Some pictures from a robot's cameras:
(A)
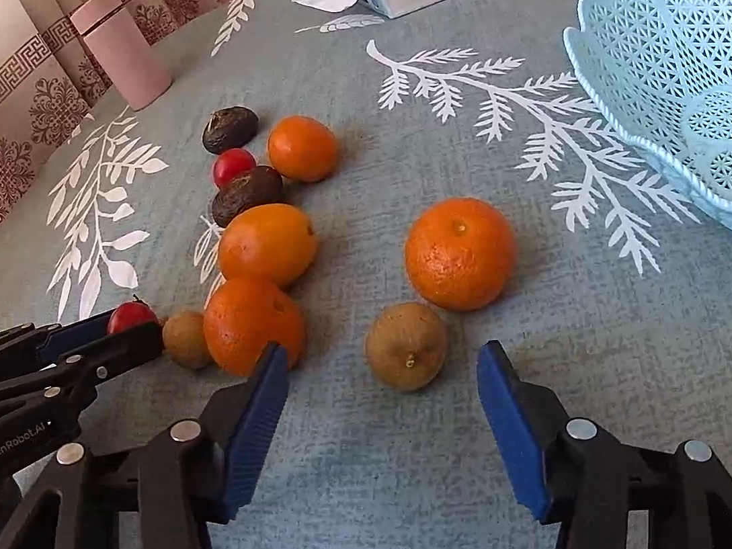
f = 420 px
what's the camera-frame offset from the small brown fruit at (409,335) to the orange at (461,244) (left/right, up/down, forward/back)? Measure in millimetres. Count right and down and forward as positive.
(+17, -27, +10)

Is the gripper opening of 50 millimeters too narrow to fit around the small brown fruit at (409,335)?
No.

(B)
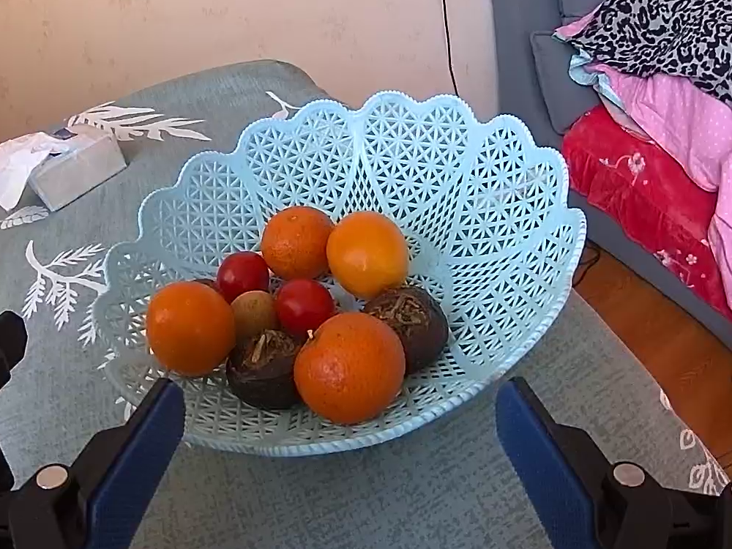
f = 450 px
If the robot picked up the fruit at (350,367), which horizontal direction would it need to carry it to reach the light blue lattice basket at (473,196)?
right

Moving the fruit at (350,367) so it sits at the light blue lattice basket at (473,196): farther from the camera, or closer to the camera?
farther

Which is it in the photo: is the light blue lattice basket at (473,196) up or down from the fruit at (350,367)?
up

